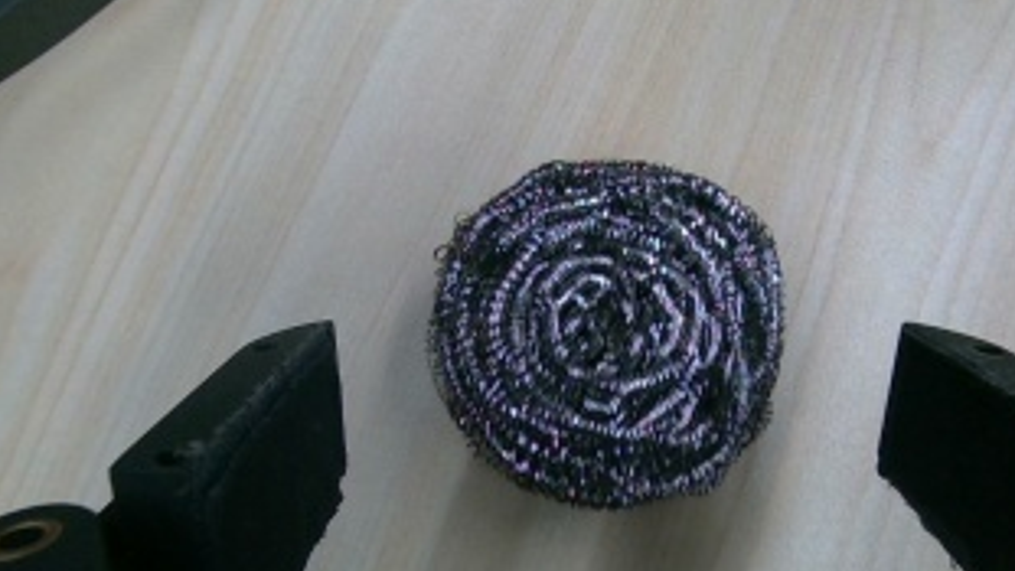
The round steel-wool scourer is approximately 54 mm in width.
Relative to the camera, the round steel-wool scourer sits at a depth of 104 mm.
